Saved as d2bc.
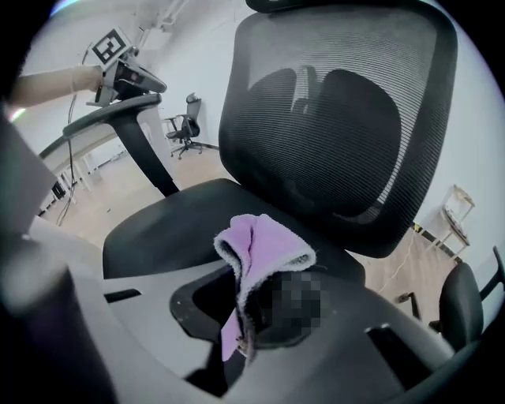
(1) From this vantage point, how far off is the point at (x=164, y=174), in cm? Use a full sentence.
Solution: The point at (x=164, y=174) sits 29.2 centimeters from the camera.
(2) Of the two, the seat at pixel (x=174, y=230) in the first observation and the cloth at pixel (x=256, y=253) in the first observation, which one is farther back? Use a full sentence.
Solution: In terms of distance to the camera, between the seat at pixel (x=174, y=230) in the first observation and the cloth at pixel (x=256, y=253) in the first observation the larger belongs to the seat.
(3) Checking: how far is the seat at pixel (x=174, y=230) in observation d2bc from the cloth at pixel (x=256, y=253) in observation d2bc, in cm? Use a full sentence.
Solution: The straight-line distance between the seat at pixel (x=174, y=230) in observation d2bc and the cloth at pixel (x=256, y=253) in observation d2bc is 22.2 centimeters.
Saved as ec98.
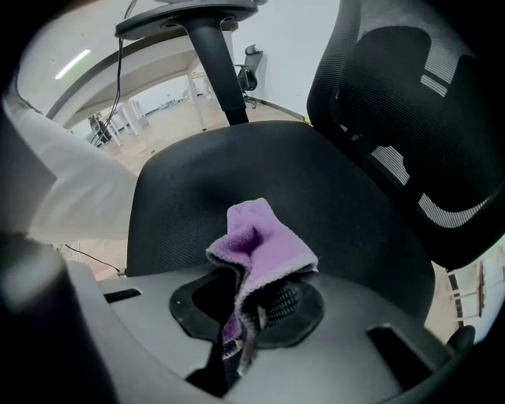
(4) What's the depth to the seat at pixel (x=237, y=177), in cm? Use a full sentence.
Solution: The z-distance from the camera to the seat at pixel (x=237, y=177) is 16.2 centimeters.
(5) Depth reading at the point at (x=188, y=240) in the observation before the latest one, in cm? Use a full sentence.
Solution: The camera sees the point at (x=188, y=240) in the observation before the latest one at a depth of 21.6 centimeters.
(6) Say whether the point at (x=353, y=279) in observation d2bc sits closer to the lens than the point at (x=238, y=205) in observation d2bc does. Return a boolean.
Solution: true
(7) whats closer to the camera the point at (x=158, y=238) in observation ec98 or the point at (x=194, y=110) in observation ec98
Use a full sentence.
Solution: Between the point at (x=158, y=238) in observation ec98 and the point at (x=194, y=110) in observation ec98, the one more in the foreground is the point at (x=158, y=238) in observation ec98.
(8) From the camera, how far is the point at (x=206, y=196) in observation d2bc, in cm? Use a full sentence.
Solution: Looking through the camera, the point at (x=206, y=196) in observation d2bc is about 31.6 centimeters away.
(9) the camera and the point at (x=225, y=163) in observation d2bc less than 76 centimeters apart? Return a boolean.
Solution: true
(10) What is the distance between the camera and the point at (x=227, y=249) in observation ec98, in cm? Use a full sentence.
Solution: Measured from the camera, the point at (x=227, y=249) in observation ec98 is 8.5 centimeters away.
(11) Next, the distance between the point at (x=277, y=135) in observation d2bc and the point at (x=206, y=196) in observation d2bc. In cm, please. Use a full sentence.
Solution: The straight-line distance between the point at (x=277, y=135) in observation d2bc and the point at (x=206, y=196) in observation d2bc is 23.3 centimeters.
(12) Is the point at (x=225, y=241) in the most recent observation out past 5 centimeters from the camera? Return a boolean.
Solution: true
